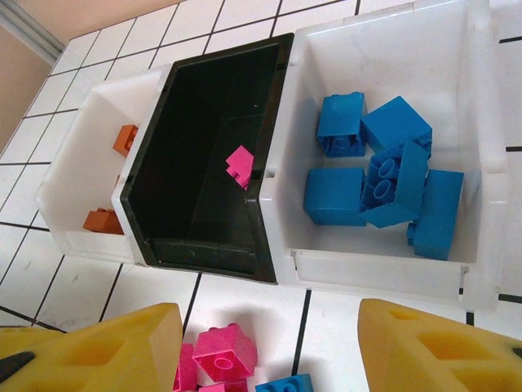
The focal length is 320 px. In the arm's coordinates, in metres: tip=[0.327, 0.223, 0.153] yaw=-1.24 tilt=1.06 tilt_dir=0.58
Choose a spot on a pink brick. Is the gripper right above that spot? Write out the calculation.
Pink brick: pixel (225, 353)
Where the gripper would land: (360, 356)
Offset right in the picture ≈ -0.078 m
Offset up in the picture ≈ 0.004 m
Picture right, in the arm's axes = (cos(yaw), sin(yaw)) = (cos(-1.24), sin(-1.24)) = (0.325, -0.946)
Picture up, in the arm's axes = (-sin(yaw), cos(yaw)) = (0.946, 0.325)
Move = offset right · picture right + offset up · picture up = -0.078 · (0.325, -0.946) + 0.004 · (0.946, 0.325) = (-0.022, 0.075) m
New position = tip + move = (0.327, 0.223) + (-0.022, 0.075) = (0.305, 0.298) m
Distance to move = √((-0.022)² + 0.075²) = 0.078 m
Lined up (within 0.02 m)? 0.078 ≥ 0.02, so no
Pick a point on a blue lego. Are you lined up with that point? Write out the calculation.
Blue lego: pixel (341, 138)
Where the gripper would land: (360, 356)
Offset right in the picture ≈ 0.017 m (measured in the arm's xy plane; from this camera angle, the point appears left of the landing spot)
Offset up in the picture ≈ 0.147 m
Picture right, in the arm's axes = (cos(yaw), sin(yaw)) = (cos(-1.24), sin(-1.24)) = (0.325, -0.946)
Picture up, in the arm's axes = (-sin(yaw), cos(yaw)) = (0.946, 0.325)
Move = offset right · picture right + offset up · picture up = 0.017 · (0.325, -0.946) + 0.147 · (0.946, 0.325) = (0.145, 0.032) m
New position = tip + move = (0.327, 0.223) + (0.145, 0.032) = (0.472, 0.255) m
Distance to move = √(0.145² + 0.032²) = 0.148 m
Lined up (within 0.02 m)? 0.148 ≥ 0.02, so no
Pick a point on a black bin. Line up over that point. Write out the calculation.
Black bin: pixel (194, 220)
Where the gripper would land: (360, 356)
Offset right in the picture ≈ -0.132 m
Offset up in the picture ≈ 0.123 m
Picture right, in the arm's axes = (cos(yaw), sin(yaw)) = (cos(-1.24), sin(-1.24)) = (0.325, -0.946)
Picture up, in the arm's axes = (-sin(yaw), cos(yaw)) = (0.946, 0.325)
Move = offset right · picture right + offset up · picture up = -0.132 · (0.325, -0.946) + 0.123 · (0.946, 0.325) = (0.073, 0.165) m
New position = tip + move = (0.327, 0.223) + (0.073, 0.165) = (0.400, 0.388) m
Distance to move = √(0.073² + 0.165²) = 0.180 m
Lined up before moving (within 0.02 m)? 0.180 ≥ 0.02, so no
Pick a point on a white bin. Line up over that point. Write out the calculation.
White bin: pixel (426, 52)
Where the gripper would land: (360, 356)
Offset right in the picture ≈ 0.086 m
Offset up in the picture ≈ 0.176 m
Picture right, in the arm's axes = (cos(yaw), sin(yaw)) = (cos(-1.24), sin(-1.24)) = (0.325, -0.946)
Picture up, in the arm's axes = (-sin(yaw), cos(yaw)) = (0.946, 0.325)
Move = offset right · picture right + offset up · picture up = 0.086 · (0.325, -0.946) + 0.176 · (0.946, 0.325) = (0.194, -0.024) m
New position = tip + move = (0.327, 0.223) + (0.194, -0.024) = (0.521, 0.199) m
Distance to move = √(0.194² + (-0.024)²) = 0.195 m
Lined up before moving (within 0.02 m)? 0.195 ≥ 0.02, so no
